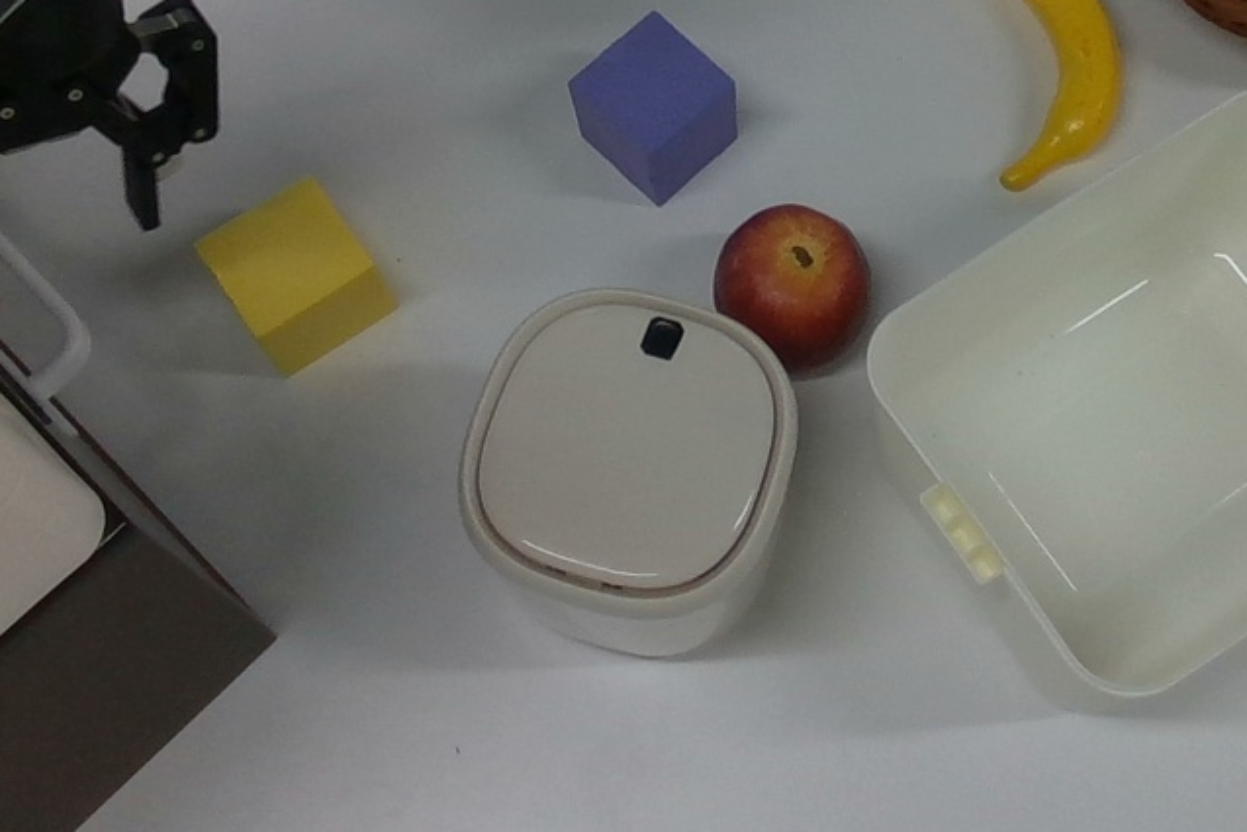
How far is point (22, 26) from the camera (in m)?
0.616
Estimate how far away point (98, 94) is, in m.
0.682
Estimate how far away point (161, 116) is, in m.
0.732
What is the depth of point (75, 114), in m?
0.678
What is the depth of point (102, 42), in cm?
64.7
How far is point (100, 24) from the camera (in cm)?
64.0
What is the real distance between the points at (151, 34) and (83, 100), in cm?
3.9
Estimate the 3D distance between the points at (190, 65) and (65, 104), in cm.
5.3
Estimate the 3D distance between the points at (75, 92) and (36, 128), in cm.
2.6
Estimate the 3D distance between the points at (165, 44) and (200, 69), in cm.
1.7
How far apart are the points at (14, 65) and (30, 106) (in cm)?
5.0
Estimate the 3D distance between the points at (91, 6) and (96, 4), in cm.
0.2
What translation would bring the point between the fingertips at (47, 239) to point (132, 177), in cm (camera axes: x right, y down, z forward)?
3.2, -2.6, 0.9
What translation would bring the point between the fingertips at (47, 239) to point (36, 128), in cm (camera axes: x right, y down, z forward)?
2.1, -4.6, -5.8
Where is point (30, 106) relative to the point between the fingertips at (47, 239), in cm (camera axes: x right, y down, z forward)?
2.3, -5.4, -6.7
